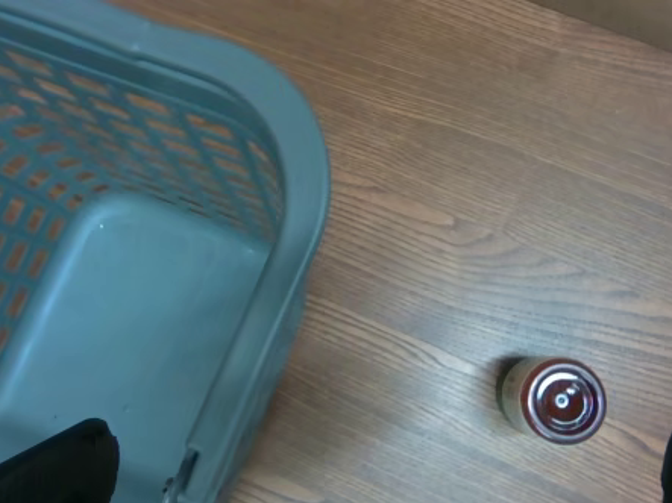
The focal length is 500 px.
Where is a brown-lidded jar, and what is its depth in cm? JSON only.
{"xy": [552, 394], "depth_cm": 36.3}
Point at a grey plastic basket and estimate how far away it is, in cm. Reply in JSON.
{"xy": [108, 171], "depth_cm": 41.2}
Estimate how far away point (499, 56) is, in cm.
50.9
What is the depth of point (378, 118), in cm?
49.9
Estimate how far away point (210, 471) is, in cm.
17.3
